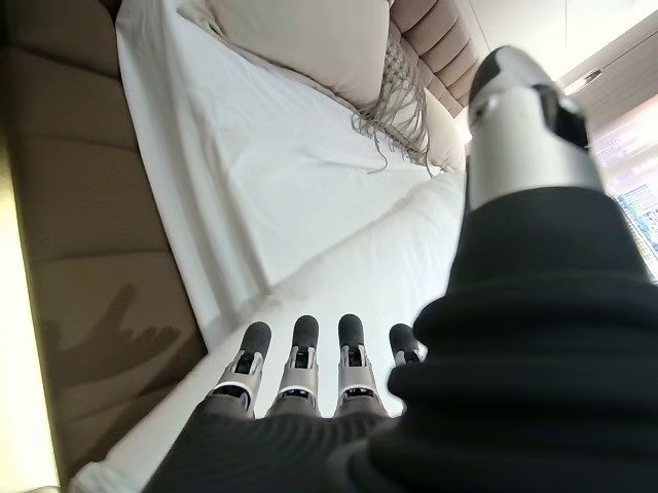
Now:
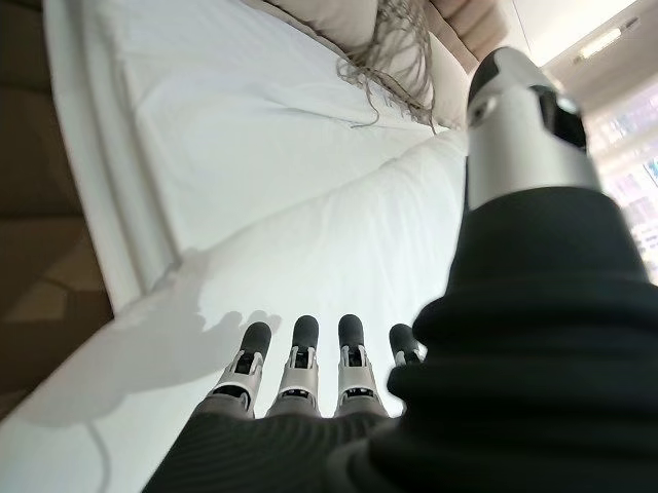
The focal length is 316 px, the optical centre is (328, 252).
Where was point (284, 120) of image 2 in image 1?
[322, 172]
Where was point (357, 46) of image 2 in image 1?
[367, 103]
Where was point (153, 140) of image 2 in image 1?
[242, 195]
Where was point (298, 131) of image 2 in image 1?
[332, 181]
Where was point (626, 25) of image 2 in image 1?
[590, 76]
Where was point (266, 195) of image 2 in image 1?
[319, 235]
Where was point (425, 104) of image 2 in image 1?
[421, 148]
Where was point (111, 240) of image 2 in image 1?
[204, 272]
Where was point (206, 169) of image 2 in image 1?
[277, 217]
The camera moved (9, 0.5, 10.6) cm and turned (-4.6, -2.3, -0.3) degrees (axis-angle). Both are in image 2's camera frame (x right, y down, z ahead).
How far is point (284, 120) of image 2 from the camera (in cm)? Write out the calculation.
Same point in image 1: (322, 172)
Lens distortion: small
Corrected for the turn = (322, 172) rotated by (4.6, 2.3, 0.3) degrees = (335, 144)
Shift in x = 335 - 284 = 51 px
Pixels from centre = 335 - 328 = 7 px
Depth = (focal length × move right - pixels from centre × move ahead) / shift = (316 × 9 - 7 × 10.6) / 51 = (2844 - 74.2) / 51 = 2769.8 / 51 = 54.3 cm
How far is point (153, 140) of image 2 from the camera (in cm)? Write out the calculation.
Same point in image 1: (242, 195)
Lens distortion: small
Corrected for the turn = (242, 195) rotated by (4.6, 2.3, 0.3) degrees = (254, 169)
Shift in x = 254 - 153 = 101 px
Pixels from centre = 254 - 328 = -74 px
Depth = (focal length × move right - pixels from centre × move ahead) / shift = (316 × 9 - (-74) × 10.6) / 101 = (2844 - (-784.4)) / 101 = 3628.4 / 101 = 35.9 cm
